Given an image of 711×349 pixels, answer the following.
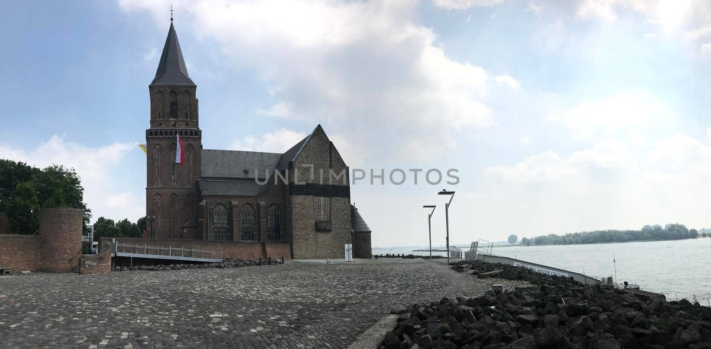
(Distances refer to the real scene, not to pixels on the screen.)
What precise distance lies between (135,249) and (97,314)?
874 inches

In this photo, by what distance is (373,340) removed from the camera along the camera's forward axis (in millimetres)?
9711

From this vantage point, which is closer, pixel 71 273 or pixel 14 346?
pixel 14 346

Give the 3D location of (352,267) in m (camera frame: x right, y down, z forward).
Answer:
(-0.20, 5.70, 31.34)

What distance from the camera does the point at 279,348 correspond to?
1004cm

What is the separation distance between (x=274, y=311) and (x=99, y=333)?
441 cm

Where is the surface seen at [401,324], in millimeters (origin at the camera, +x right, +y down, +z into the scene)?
(914, 3009, 10266)

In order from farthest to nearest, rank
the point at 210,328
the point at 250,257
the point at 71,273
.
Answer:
the point at 250,257 → the point at 71,273 → the point at 210,328

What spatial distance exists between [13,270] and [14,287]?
9693 mm

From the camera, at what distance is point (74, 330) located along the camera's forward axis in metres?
10.8

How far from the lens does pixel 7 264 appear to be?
26031 mm

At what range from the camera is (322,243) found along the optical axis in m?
53.6

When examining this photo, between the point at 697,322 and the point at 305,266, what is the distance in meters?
26.4

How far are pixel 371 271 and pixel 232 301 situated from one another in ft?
45.2

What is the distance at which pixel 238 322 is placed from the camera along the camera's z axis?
1202cm

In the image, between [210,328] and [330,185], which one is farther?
[330,185]

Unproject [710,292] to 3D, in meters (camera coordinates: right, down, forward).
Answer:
(22.62, 7.52, 32.62)

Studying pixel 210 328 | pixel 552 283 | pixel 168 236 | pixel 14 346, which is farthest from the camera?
pixel 168 236

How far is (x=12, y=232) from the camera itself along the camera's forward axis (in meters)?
51.5

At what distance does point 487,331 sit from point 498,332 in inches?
12.9

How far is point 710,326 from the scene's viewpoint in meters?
8.38

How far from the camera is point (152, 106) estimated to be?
57.2 meters

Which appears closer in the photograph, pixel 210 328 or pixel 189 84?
pixel 210 328
